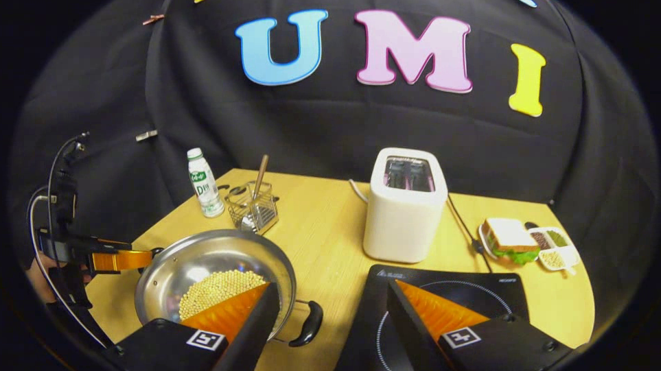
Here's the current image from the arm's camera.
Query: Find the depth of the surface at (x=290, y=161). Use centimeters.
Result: 83.1
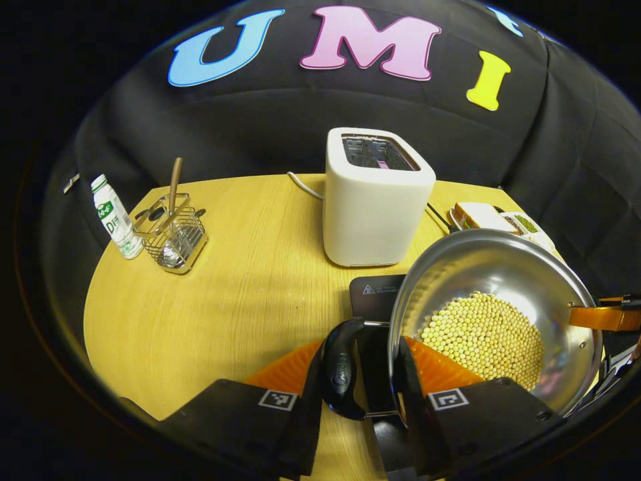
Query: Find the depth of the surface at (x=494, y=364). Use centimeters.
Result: 12.9
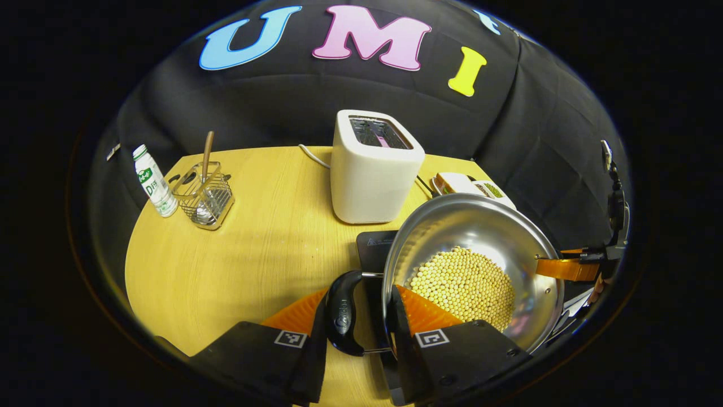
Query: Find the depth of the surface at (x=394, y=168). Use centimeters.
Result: 22.9
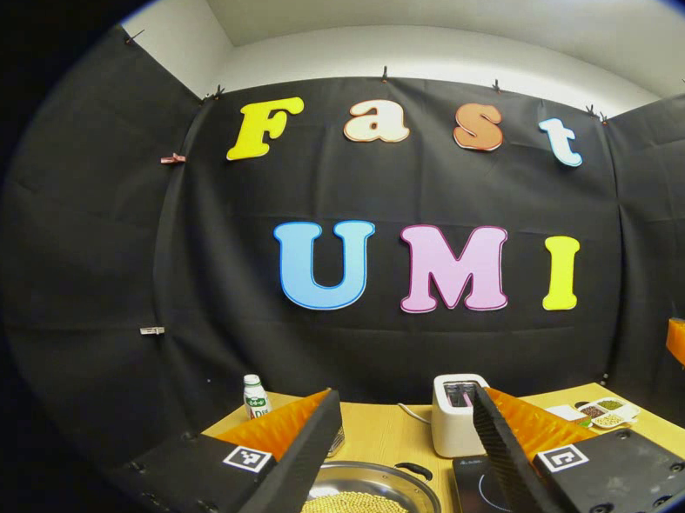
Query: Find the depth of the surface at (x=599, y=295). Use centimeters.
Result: 70.9
